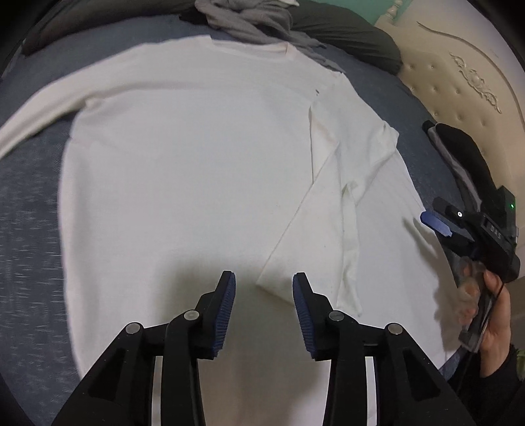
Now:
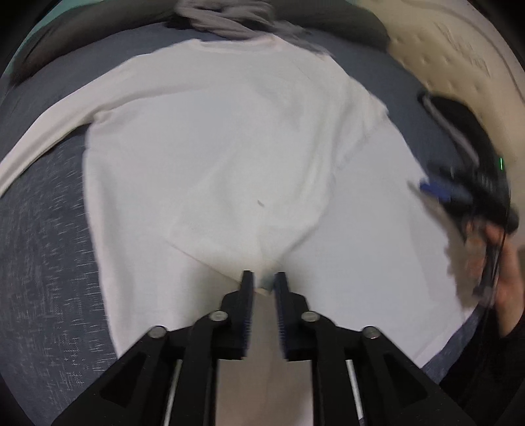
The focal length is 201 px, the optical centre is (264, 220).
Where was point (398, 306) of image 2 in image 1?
hidden
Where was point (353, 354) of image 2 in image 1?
on the gripper
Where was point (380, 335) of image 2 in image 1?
on the gripper
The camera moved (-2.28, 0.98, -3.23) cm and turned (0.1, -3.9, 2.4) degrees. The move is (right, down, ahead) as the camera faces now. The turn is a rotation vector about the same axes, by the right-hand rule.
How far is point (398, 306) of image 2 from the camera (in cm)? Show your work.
Match in image 1: hidden, so can't triangulate
Depth by eye ≈ 17.7 cm
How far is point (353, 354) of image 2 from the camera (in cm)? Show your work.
Match in image 1: it moves with the camera, so can't triangulate
Depth by eye ≈ 6.2 cm
